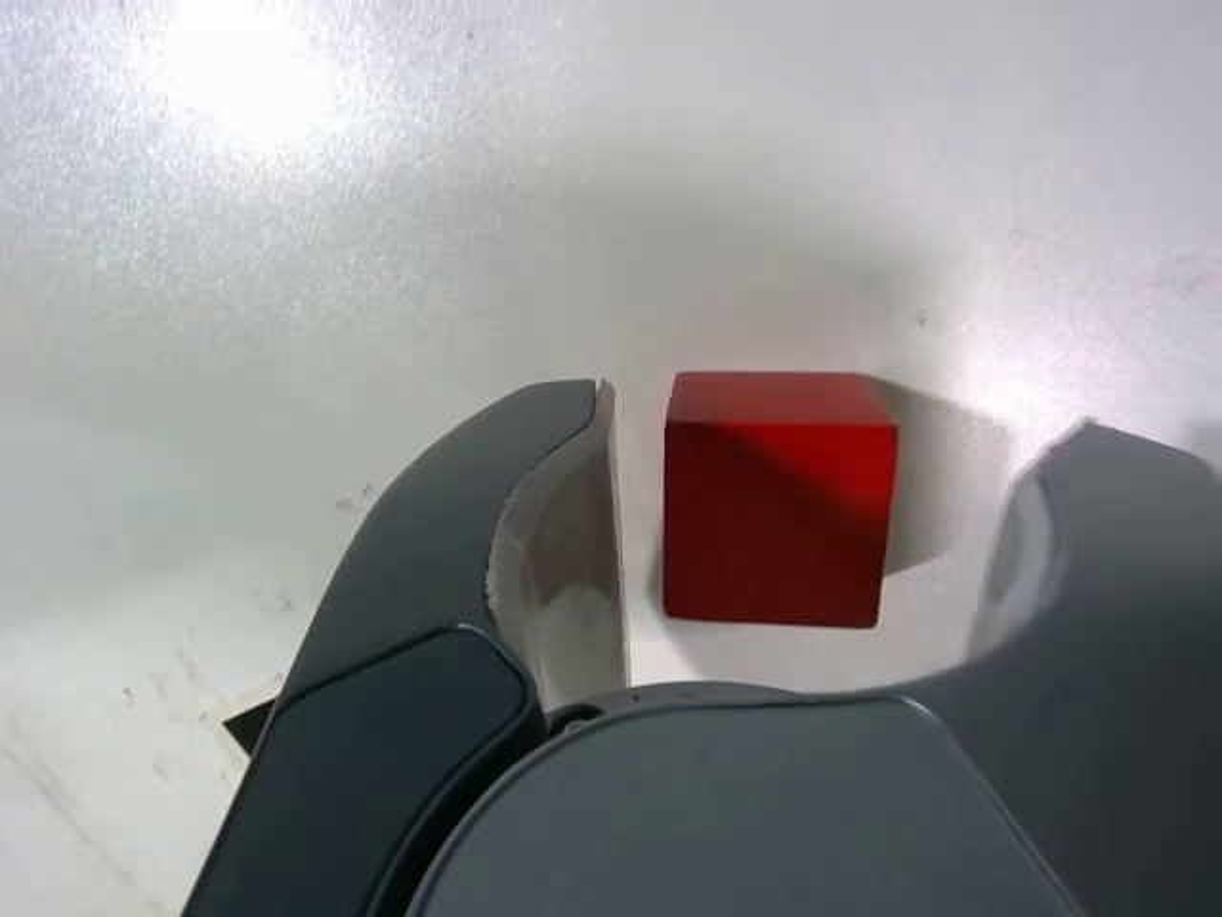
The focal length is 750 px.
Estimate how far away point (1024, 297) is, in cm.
15.2
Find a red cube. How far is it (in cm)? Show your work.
Location: (781, 499)
Edge pixels: (665, 495), (892, 502)
Span in pixels = sqrt((892 - 665)**2 + (502 - 495)**2) = 227 px
Physical span ~ 3.9 cm
Distance = focal length * physical span / span in pixels = 750 * 3.9 / 227 = 12.9 cm
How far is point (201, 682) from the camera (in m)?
0.22
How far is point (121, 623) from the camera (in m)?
0.22
